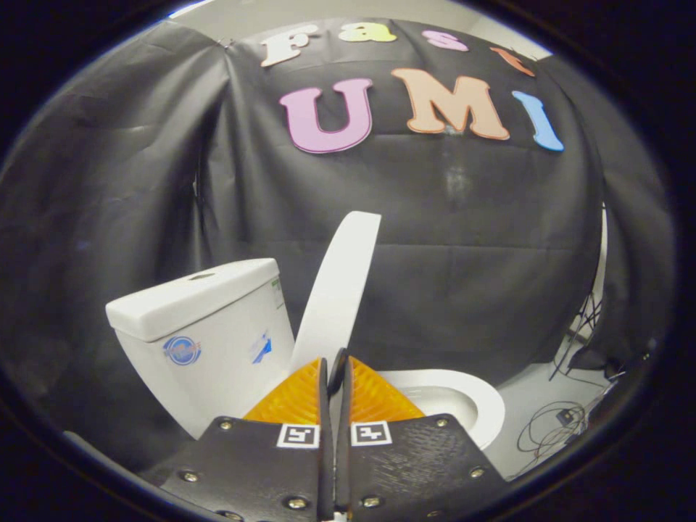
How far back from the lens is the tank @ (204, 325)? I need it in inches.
That's 5.4 in.
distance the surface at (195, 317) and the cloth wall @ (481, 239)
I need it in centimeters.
roughly 37.0 cm
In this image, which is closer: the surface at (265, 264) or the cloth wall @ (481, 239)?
the surface at (265, 264)
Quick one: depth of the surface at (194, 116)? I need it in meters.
0.284 m, roughly.
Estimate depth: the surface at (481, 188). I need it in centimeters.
The depth is 31.4 cm.
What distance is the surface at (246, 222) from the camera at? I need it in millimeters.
It's 379 mm away.
